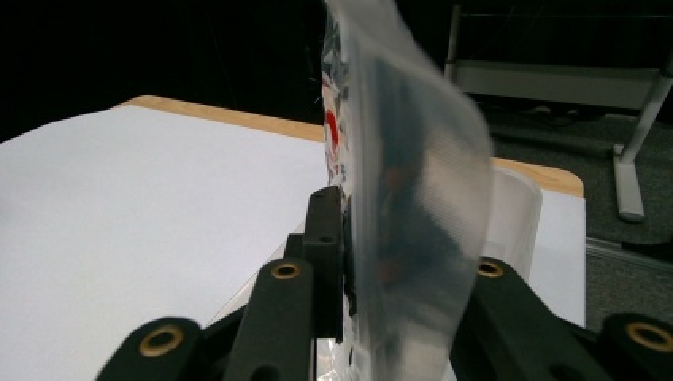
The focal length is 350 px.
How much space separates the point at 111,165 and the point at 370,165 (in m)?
0.49

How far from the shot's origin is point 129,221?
354 millimetres

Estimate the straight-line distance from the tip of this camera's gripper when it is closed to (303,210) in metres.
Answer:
0.24

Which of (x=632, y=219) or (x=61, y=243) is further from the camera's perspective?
(x=632, y=219)

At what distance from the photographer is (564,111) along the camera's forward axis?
1.79 meters

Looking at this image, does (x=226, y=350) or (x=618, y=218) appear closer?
(x=226, y=350)

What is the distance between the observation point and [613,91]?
4.414ft

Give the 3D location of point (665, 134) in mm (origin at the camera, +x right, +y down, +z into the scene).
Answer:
(1562, -266, 1625)

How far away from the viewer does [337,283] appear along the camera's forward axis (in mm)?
76

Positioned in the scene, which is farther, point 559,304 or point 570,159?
point 570,159

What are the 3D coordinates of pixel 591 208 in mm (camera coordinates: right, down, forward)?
(942, 69, 1264)

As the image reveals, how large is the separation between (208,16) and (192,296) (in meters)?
1.44

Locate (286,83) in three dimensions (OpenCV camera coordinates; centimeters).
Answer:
(-24.2, -52.3, 168.7)

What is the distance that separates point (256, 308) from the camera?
2.35 inches

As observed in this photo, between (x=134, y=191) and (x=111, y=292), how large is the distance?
0.506 feet

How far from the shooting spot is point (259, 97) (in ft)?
5.49

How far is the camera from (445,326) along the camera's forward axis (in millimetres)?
68

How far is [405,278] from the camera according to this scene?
64 mm

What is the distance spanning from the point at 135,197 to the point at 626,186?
1609 mm

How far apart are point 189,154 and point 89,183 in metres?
0.12

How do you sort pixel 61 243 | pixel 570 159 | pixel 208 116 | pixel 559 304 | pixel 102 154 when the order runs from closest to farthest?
pixel 559 304, pixel 61 243, pixel 102 154, pixel 208 116, pixel 570 159

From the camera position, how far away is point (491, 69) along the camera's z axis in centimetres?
150.8

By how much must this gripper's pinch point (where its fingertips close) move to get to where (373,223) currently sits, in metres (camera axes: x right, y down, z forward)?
(-0.002, -0.001, -0.051)

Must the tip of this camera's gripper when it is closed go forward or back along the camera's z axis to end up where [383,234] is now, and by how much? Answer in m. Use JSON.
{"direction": "back", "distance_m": 0.050}

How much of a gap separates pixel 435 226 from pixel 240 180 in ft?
1.20

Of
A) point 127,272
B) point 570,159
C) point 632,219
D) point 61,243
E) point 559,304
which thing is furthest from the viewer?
point 570,159

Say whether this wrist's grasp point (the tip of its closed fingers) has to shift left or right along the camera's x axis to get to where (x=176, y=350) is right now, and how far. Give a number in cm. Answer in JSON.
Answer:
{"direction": "left", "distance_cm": 3.3}
